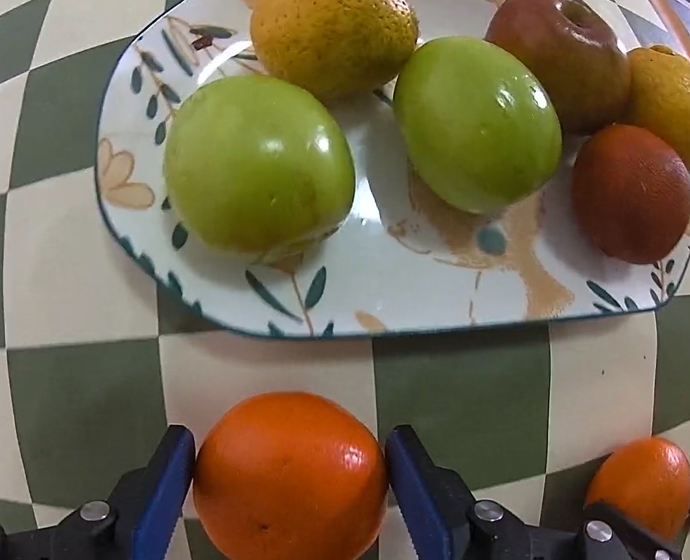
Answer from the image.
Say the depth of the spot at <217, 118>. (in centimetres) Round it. 10cm
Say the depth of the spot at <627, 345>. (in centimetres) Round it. 17cm
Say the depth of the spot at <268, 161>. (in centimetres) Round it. 10cm
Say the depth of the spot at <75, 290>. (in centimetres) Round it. 14cm
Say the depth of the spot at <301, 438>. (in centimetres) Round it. 10cm
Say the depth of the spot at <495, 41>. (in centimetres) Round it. 12cm
